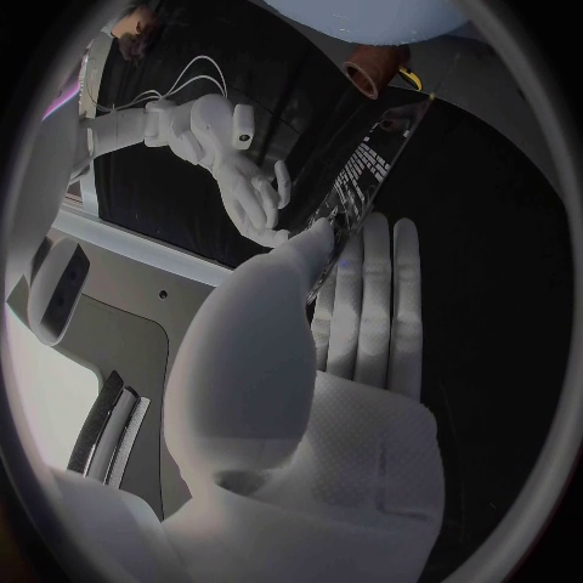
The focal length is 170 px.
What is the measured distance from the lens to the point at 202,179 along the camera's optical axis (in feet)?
3.325

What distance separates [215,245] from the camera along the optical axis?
4.878ft

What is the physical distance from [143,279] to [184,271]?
0.392m

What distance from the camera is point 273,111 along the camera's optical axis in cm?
77.9

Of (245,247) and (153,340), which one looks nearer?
(153,340)

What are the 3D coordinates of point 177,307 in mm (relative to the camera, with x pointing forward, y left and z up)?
(1216, 982, -104)

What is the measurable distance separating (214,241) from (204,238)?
0.318 feet

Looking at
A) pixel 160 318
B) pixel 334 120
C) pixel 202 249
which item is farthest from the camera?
pixel 202 249

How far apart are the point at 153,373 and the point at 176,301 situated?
0.529m

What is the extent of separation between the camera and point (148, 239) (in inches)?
48.48

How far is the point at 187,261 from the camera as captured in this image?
1.428 metres

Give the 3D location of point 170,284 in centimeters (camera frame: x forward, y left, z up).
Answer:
(124.5, 109.2, 5.8)

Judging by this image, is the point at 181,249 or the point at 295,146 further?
the point at 181,249

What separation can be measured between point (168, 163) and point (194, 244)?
692 millimetres

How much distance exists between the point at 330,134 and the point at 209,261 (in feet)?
4.737

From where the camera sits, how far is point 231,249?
60.91 inches

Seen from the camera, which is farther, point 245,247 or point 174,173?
point 245,247

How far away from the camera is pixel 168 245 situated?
134.4cm

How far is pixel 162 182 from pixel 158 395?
1287mm

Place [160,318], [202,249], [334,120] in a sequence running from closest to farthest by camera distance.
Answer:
[334,120] < [160,318] < [202,249]

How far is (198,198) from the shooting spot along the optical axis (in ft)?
3.658

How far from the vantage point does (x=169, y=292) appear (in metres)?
1.217

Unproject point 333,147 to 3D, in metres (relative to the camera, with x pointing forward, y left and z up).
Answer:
(0.807, -0.246, 0.687)
